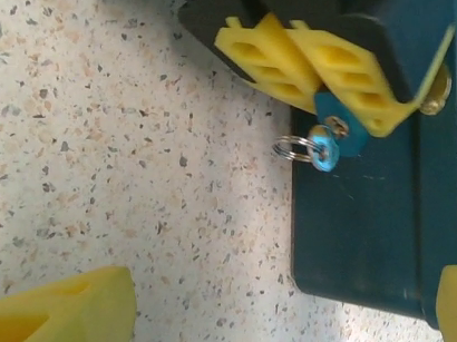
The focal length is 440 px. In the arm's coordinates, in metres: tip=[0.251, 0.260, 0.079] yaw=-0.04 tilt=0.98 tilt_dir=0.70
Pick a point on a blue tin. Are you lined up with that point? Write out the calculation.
Blue tin: pixel (389, 211)
Going straight down, the gripper lands at: (127, 255)
Gap right in the image ≈ 0.073 m
Gap up in the image ≈ 0.013 m
Image right, in the arm's axes = (cos(yaw), sin(yaw)) = (cos(-0.04), sin(-0.04)) = (0.999, -0.040)
Image up, in the arm's axes = (-sin(yaw), cos(yaw)) = (0.040, 0.999)
Move = gap right × image right + gap up × image up = 0.073 × (0.999, -0.040) + 0.013 × (0.040, 0.999) = (0.073, 0.010) m
Target = tip + move = (0.251, 0.260) + (0.073, 0.010) = (0.324, 0.270) m
Length of the move = √(0.073² + 0.010²) = 0.074 m
Lined up (within 0.02 m)? 0.074 ≥ 0.02, so no
